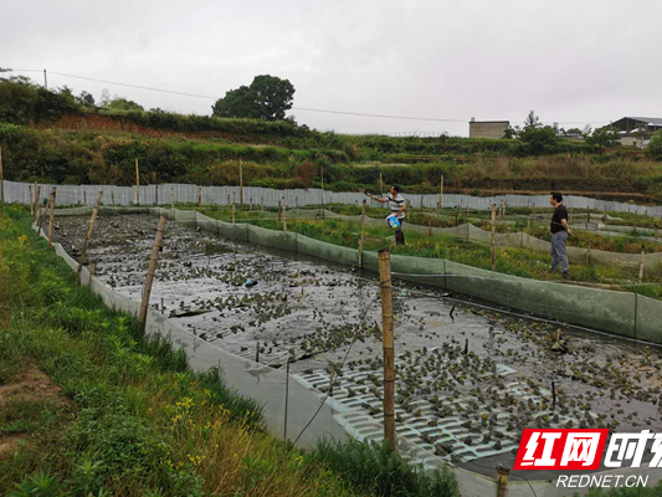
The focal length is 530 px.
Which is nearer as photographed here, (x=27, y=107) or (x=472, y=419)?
(x=472, y=419)

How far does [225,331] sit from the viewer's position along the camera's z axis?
9.40 m

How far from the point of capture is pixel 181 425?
14.4 feet

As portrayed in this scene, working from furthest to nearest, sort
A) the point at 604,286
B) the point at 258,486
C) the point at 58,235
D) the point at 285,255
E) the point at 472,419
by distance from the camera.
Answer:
1. the point at 58,235
2. the point at 285,255
3. the point at 604,286
4. the point at 472,419
5. the point at 258,486

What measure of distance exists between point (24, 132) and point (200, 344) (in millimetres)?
38129

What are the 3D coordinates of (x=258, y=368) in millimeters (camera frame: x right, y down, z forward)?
(-779, 1297, 5706)

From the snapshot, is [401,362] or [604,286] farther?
[604,286]

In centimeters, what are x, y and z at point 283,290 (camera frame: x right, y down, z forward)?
(-112, 99, 1252)

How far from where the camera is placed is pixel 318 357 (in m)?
8.12

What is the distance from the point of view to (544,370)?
7.51 m

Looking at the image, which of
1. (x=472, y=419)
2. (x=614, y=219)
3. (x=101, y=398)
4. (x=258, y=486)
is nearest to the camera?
(x=258, y=486)

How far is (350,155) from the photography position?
55.5m

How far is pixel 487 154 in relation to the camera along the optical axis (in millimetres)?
55805

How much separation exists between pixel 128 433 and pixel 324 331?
5652mm

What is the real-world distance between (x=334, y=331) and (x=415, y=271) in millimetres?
4224

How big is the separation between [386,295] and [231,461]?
190 cm

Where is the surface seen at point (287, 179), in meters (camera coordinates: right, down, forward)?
(-3.56, -5.65, 43.16)

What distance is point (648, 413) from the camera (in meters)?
6.20

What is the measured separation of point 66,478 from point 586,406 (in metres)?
5.55

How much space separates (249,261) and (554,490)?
13335 millimetres

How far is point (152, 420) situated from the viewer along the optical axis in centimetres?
455

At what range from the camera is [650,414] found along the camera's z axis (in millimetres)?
6164

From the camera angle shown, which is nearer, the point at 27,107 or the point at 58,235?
the point at 58,235
